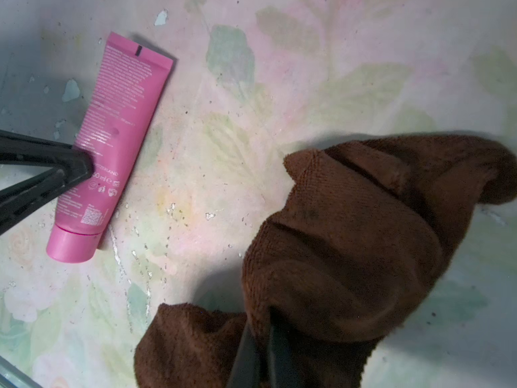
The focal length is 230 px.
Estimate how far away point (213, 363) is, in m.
0.10
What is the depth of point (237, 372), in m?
0.07
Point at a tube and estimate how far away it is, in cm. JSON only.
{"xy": [135, 70], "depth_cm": 15.5}
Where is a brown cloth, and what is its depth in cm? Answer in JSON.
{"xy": [407, 176], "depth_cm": 10.1}
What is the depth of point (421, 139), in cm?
10.9
